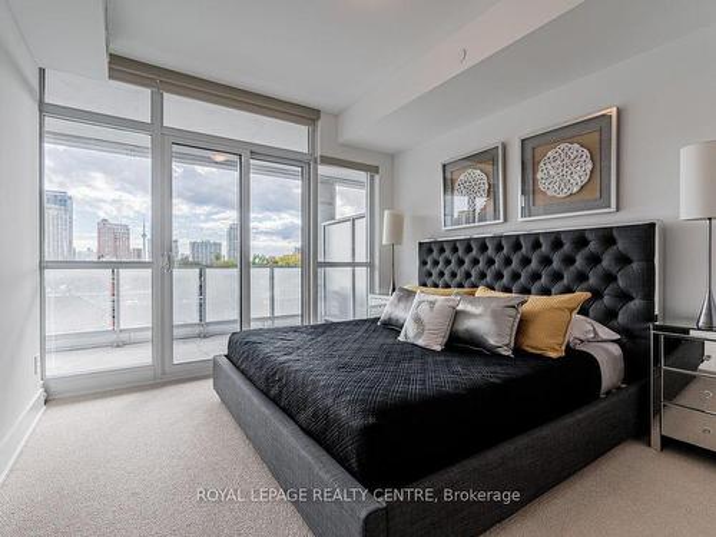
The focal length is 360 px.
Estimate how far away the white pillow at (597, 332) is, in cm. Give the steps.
Edge pixels: (568, 340), (619, 334)
True size ≈ 31.5 cm
Size in the image = √((619 - 568)² + (340 - 334)²) = 51 px
Depth = focal length × true size / size in the image = 360 × 31.5 / 51 = 222.4 cm
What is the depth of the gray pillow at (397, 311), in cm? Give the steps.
Edge pixels: (405, 287), (388, 328)
True size ≈ 34.1 cm
Size in the image = √((405 - 388)² + (328 - 287)²) = 44 px
Depth = focal length × true size / size in the image = 360 × 34.1 / 44 = 279.0 cm
